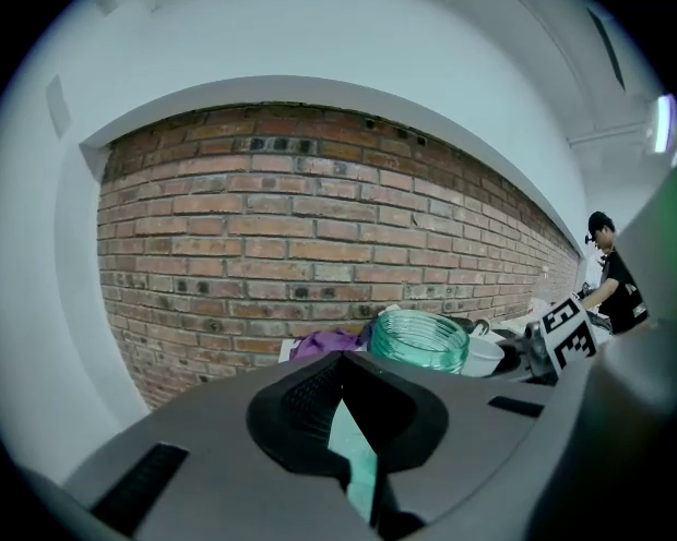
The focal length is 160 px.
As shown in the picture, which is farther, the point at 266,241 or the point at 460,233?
the point at 460,233

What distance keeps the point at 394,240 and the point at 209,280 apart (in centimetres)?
55.3

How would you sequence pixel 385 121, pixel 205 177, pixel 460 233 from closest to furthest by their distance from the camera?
pixel 205 177 → pixel 385 121 → pixel 460 233

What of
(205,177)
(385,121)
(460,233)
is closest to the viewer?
(205,177)

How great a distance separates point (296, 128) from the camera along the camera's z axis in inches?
14.85

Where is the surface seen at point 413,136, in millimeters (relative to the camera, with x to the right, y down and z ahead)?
(250, -453, 440)

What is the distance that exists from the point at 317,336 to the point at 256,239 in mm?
307

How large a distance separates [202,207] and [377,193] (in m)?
0.49

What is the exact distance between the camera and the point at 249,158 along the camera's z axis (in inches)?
14.55

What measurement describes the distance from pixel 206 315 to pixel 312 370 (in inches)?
20.09

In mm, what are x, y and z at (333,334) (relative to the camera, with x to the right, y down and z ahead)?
(-14, 183, 453)

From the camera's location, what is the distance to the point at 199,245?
0.38m

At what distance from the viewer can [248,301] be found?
16.82 inches

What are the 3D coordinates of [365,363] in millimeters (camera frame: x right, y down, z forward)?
(15, 54, 88)

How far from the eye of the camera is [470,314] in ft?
1.96

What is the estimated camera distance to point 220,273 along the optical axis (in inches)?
15.83

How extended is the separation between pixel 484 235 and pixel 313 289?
2.364ft

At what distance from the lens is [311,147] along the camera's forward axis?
0.40 meters

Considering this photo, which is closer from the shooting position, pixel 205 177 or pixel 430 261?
pixel 205 177

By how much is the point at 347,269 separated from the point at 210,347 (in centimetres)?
50.3

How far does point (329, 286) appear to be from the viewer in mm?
461

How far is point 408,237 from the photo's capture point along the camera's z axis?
0.49 metres
